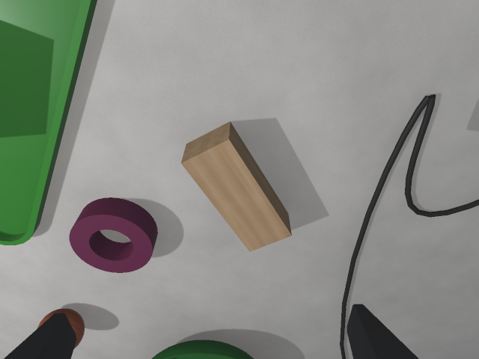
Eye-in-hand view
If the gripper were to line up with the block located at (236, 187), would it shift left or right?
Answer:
right
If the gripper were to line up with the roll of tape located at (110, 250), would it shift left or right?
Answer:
left
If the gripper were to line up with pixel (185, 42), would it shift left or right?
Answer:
left
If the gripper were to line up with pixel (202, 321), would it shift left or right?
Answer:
left
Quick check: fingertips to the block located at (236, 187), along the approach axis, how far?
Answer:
0.109 m
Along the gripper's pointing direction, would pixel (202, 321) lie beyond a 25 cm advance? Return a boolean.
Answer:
false
